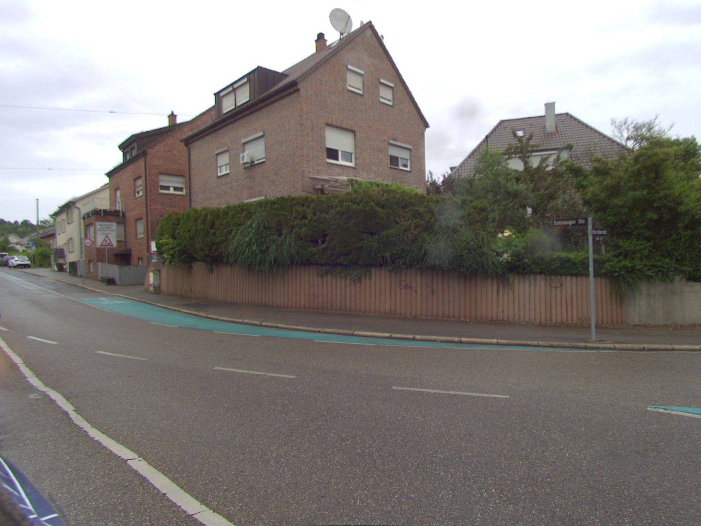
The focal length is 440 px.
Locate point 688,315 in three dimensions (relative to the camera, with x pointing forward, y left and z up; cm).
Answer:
(1459, -1148, -172)

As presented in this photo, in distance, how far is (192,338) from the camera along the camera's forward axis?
1038 cm

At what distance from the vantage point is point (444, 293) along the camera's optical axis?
47.0ft

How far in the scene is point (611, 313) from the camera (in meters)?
14.2

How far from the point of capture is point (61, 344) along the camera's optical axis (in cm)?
924

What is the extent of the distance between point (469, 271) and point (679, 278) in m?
7.30

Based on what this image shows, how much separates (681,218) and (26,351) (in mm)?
17264

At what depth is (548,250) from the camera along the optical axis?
14014 millimetres

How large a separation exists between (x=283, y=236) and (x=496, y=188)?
810 centimetres

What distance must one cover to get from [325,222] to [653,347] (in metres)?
9.79

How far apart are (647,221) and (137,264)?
30.7 m

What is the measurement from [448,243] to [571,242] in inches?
467

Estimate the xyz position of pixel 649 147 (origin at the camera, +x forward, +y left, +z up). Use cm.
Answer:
(1274, -885, 331)

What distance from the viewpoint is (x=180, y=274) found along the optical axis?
20.6m

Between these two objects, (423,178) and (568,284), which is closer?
(568,284)

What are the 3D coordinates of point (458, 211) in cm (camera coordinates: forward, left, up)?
(1403, -347, 161)

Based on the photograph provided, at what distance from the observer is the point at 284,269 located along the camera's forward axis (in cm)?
1602

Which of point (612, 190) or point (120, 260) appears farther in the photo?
point (120, 260)

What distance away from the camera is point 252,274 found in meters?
16.9

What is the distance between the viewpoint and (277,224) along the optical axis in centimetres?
1547

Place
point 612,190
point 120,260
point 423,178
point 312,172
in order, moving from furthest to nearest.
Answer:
point 120,260 > point 423,178 > point 312,172 > point 612,190

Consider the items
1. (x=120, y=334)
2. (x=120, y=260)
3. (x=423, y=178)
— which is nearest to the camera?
(x=120, y=334)

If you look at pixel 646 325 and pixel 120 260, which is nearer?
pixel 646 325
